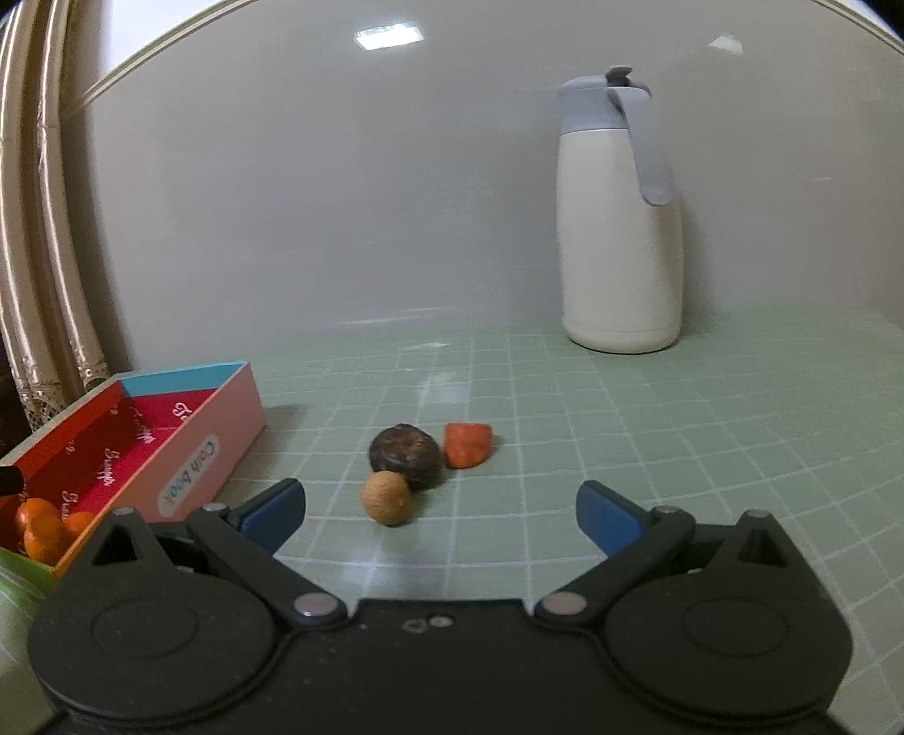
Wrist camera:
As seen in the photo, which lies farther from the camera: the small tan round fruit at column 387, row 504 or the white thermos jug?
Answer:
The white thermos jug.
Tell me how wide the small tan round fruit at column 387, row 504 is.
Answer:
2.5 cm.
What distance separates the dark brown fruit at column 406, row 450 from the camera?
Answer:
23.7 cm.
